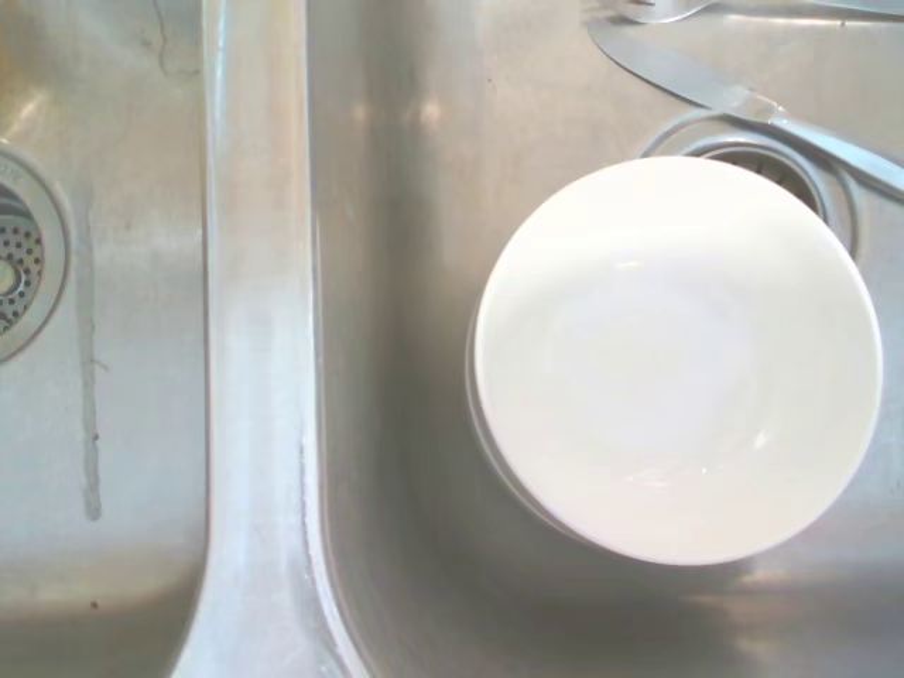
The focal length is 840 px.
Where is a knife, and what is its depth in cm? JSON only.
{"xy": [735, 103], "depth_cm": 43.6}
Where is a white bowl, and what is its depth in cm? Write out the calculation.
Location: (677, 358)
Endpoints: (677, 157), (677, 564)
Span in pixels = 564 - 157 = 407 px
Physical span ~ 15.4 cm
Depth = focal length * physical span / span in pixels = 840 * 15.4 / 407 = 31.8 cm
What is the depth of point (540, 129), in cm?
43.5
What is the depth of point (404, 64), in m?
0.43
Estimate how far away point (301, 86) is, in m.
0.23
